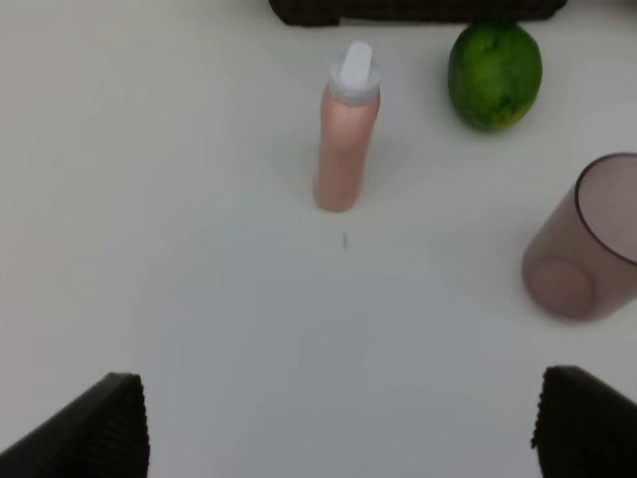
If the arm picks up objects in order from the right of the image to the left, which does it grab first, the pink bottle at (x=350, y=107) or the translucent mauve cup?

the translucent mauve cup

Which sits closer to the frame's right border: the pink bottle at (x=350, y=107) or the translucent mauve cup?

the translucent mauve cup

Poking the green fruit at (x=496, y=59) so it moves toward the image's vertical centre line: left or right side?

right

